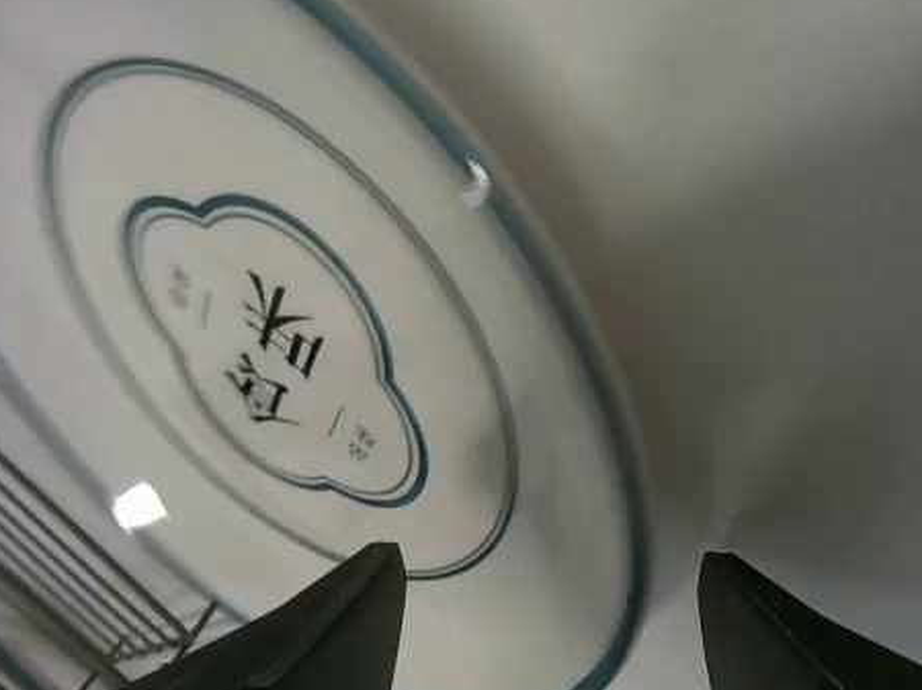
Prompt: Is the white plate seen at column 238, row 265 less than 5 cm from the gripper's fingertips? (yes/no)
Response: no

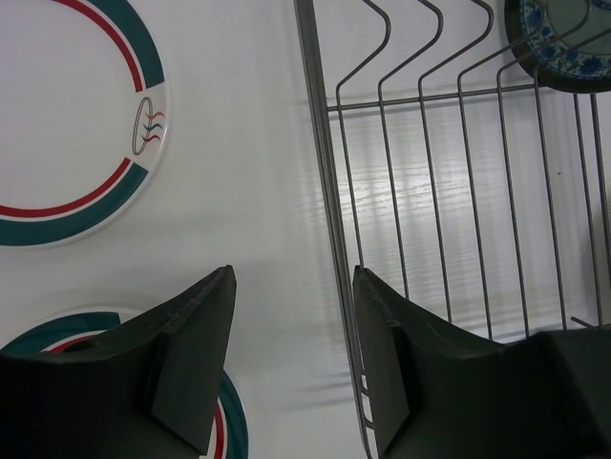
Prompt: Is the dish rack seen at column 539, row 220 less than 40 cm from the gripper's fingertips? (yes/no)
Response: yes

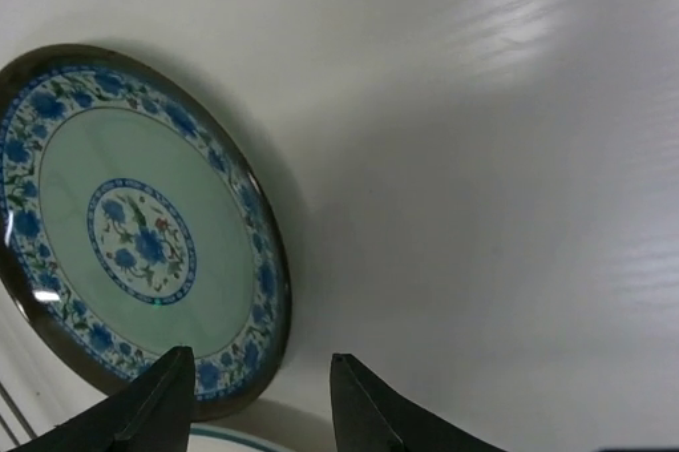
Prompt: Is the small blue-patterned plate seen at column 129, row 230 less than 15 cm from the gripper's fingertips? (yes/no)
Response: yes

